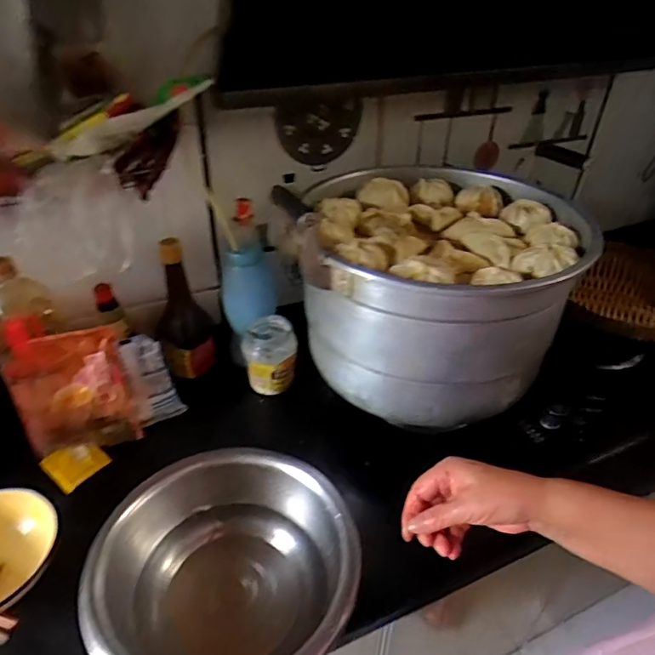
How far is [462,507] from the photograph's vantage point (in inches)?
18.31

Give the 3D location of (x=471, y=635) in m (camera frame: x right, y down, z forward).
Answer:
(0.349, 0.745, 1.238)

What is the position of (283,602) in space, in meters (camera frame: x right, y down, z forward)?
(-0.051, 0.323, 0.600)

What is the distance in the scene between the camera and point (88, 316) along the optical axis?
32.66 inches

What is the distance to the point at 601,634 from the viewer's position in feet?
4.040

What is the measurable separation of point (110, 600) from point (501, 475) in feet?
1.327

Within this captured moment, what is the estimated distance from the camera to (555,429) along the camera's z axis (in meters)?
0.847

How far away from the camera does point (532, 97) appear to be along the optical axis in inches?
40.78

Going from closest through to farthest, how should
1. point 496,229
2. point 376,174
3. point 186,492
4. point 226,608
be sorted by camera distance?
point 226,608
point 186,492
point 496,229
point 376,174

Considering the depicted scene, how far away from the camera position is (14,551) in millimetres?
642

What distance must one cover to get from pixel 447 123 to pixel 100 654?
39.50 inches

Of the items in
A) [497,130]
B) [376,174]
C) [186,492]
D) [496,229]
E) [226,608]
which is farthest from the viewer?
[497,130]

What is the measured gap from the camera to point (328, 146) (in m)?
0.916

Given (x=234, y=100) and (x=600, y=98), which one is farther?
(x=600, y=98)

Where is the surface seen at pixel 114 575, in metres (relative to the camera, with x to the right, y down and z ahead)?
(-0.221, 0.257, 0.530)

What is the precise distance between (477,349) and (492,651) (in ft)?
3.227

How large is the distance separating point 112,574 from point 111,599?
24mm

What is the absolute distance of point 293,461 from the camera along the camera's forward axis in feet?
2.221

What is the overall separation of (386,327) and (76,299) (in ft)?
1.660

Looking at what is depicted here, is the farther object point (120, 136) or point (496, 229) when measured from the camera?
point (496, 229)

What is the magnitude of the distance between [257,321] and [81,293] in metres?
0.290

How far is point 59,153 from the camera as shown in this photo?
603 mm

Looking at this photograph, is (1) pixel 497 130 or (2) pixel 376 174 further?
(1) pixel 497 130
